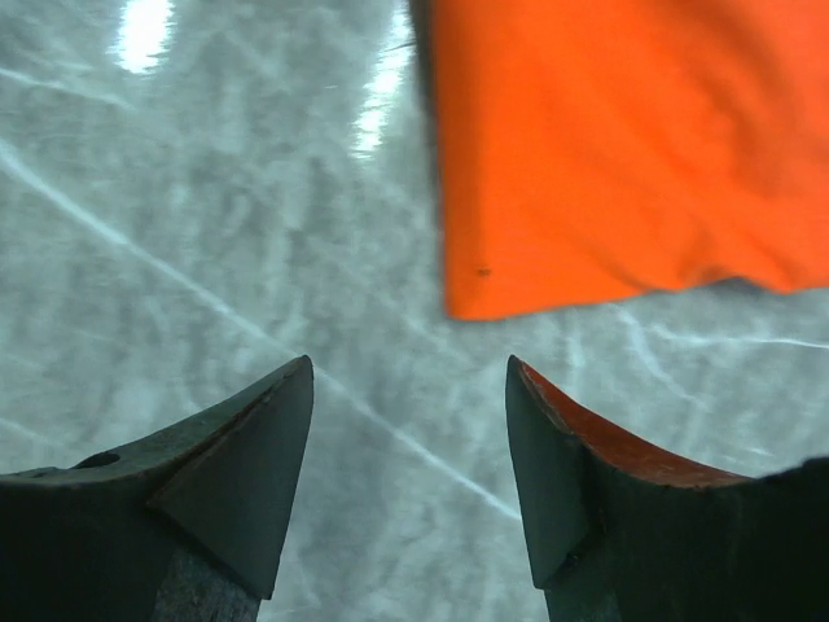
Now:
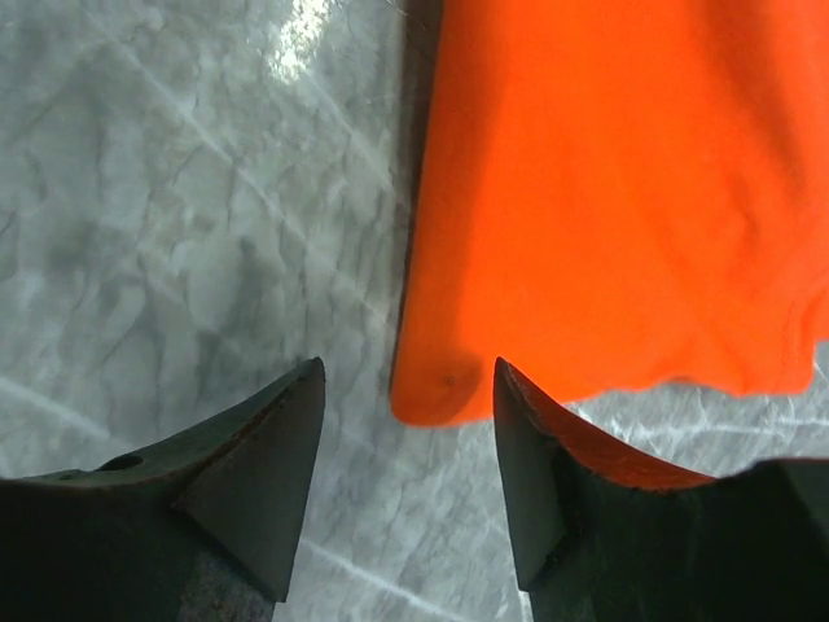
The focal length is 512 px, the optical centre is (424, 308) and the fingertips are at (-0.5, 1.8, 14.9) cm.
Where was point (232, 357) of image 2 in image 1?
[313, 251]
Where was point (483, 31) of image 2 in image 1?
out of view
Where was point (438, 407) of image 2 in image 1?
[482, 298]
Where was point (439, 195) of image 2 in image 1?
[453, 122]
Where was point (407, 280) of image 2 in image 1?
[442, 190]
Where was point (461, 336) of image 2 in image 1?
[493, 233]
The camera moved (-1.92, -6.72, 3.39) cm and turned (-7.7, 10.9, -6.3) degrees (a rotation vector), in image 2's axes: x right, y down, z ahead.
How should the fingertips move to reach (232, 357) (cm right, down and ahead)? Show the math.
In image 1: (313, 251)
Lens distortion: small
Corrected for the turn = (313, 251) rotated by (7.7, -10.9, 6.3) degrees = (212, 155)
Shift in y = 155 - 357 = -202 px
Pixels from centre = 155 - 308 = -153 px
Depth = (focal length · move down - pixels from centre · move ahead) / shift = (512 · (-6.72) - (-153) · 3.39) / (-202) = (-3440.64 - (-518.67)) / (-202) = -2921.97 / (-202) = 14.5 cm
Right of the camera = (x - centre x) · depth / focal length = (232 - 424) · 14.5 / 512 = -5.4 cm
Down from the camera = (y - centre y) · depth / focal length = (357 - 308) · 14.5 / 512 = 1.4 cm
Offset = (right, down, depth) - fingertips = (-5.4, 1.4, 14.5) - (-0.5, 1.8, 14.9) = (-4.9, -0.4, -0.4) cm
If I closed now, would that point be between the fingertips? maybe
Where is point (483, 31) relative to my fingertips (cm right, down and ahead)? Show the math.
In image 1: out of view, so can't triangulate
Depth ≈ 13.3 cm
Right of the camera = (x - centre x) · depth / focal length = (483 - 424) · 13.3 / 512 = 1.5 cm
Down from the camera = (y - centre y) · depth / focal length = (31 - 308) · 13.3 / 512 = -7.2 cm
Offset = (right, down, depth) - fingertips = (1.5, -7.2, 13.3) - (-0.5, 1.8, 14.9) = (2.0, -9.0, -1.6) cm
If I closed now, would that point be between the fingertips? no
